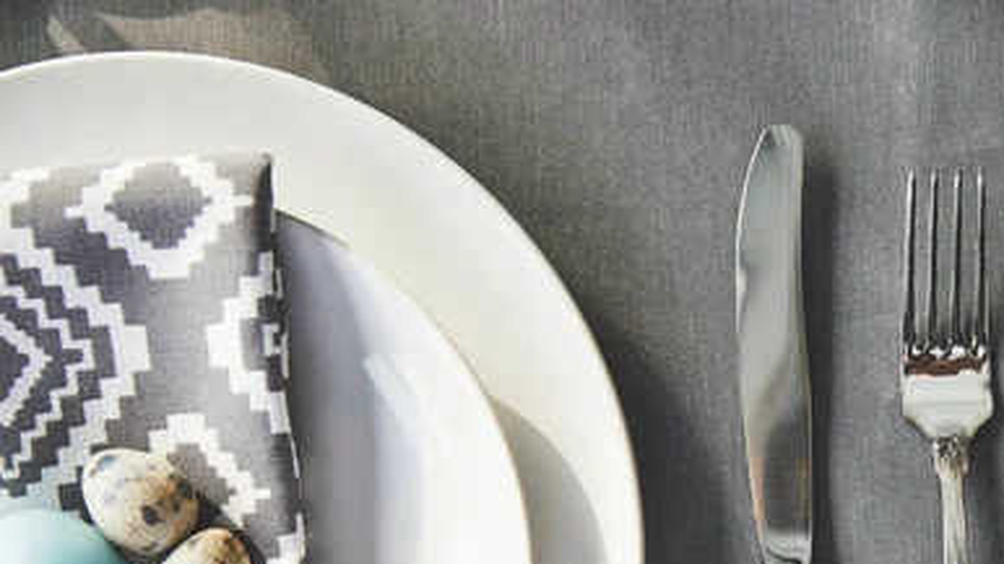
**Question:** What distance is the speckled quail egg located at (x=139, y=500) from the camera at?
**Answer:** about 58.1 cm

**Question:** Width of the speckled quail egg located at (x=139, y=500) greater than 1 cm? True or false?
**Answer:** true

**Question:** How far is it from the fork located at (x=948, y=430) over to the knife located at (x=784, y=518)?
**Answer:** about 5.1 cm

